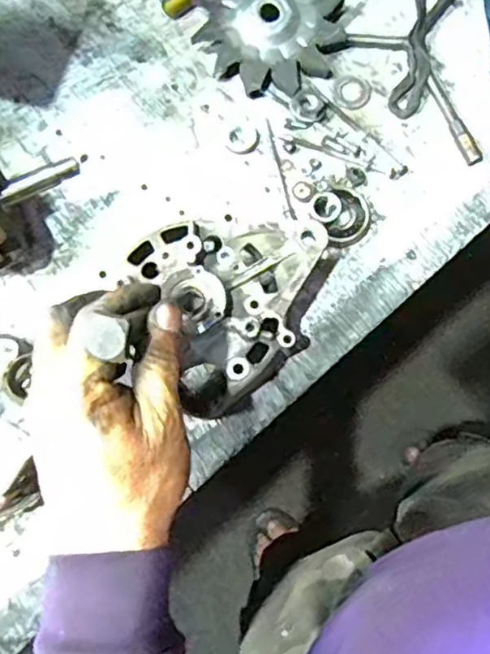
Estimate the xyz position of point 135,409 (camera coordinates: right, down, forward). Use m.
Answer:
(-0.053, 0.040, 0.319)

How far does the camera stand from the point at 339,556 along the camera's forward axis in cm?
58.9

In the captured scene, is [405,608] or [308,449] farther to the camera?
[308,449]

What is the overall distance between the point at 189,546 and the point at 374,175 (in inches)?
36.72

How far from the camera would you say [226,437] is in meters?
0.475

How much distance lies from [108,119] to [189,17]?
0.373ft

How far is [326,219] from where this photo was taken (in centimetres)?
47.3

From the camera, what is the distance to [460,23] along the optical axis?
519 mm

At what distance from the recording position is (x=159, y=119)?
515 mm

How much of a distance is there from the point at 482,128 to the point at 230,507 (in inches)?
37.83

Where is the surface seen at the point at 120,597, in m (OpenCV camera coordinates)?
(-0.055, 0.120, 0.300)

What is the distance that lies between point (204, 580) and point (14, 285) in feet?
2.924

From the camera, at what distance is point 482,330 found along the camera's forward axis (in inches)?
54.15

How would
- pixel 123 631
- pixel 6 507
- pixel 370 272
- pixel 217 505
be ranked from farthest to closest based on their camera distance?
1. pixel 217 505
2. pixel 370 272
3. pixel 6 507
4. pixel 123 631

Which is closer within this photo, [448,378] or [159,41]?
[159,41]

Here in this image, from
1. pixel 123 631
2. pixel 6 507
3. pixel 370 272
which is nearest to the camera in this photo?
pixel 123 631

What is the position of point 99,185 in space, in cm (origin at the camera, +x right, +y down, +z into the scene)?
(-11.6, -11.3, 50.7)

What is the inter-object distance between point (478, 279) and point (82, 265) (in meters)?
1.076

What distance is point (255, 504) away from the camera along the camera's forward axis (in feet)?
4.239

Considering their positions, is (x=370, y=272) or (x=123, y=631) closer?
(x=123, y=631)

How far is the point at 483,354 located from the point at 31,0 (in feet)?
3.782

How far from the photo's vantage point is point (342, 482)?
1.319 metres

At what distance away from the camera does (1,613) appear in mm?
461
